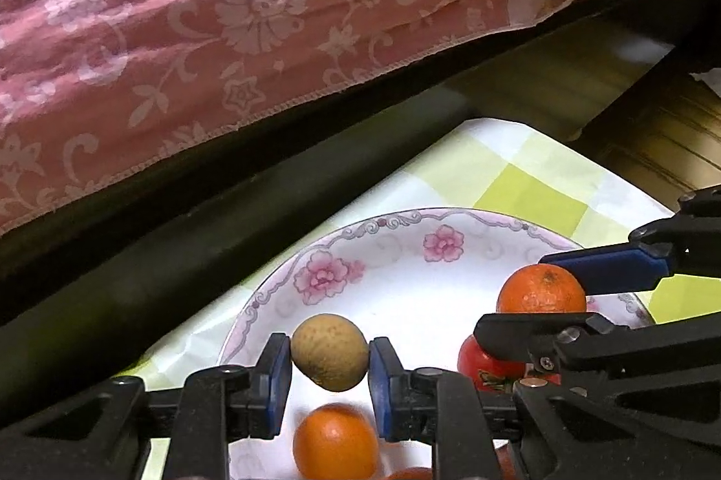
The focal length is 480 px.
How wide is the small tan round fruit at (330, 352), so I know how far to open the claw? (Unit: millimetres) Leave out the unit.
26
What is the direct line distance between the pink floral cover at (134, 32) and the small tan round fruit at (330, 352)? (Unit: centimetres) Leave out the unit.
13.6
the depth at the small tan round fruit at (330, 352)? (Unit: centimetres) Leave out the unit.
14.0
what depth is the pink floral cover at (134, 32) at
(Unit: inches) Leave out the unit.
6.3
